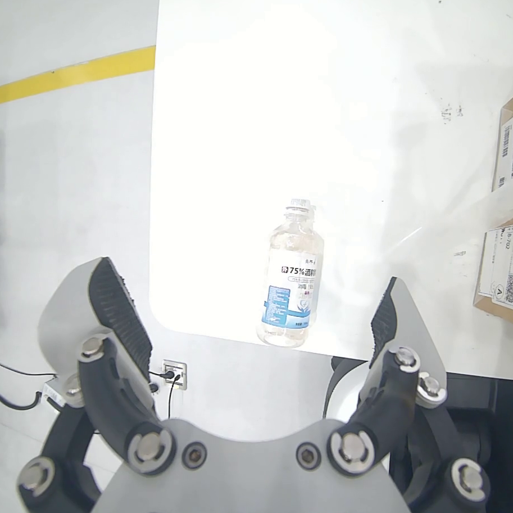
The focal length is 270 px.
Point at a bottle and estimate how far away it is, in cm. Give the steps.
Pixel: (295, 244)
Endpoints: (282, 346), (303, 199)
Size in the image = √((303 − 282)² + (346 − 199)²) = 148 px
Actual size ≈ 17.8 cm
Distance from the camera = focal length × actual size ÷ size in the image = 270 × 17.8 ÷ 148 = 32.5 cm
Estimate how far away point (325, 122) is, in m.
0.345
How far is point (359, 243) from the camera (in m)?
0.346
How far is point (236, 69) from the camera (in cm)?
36.9
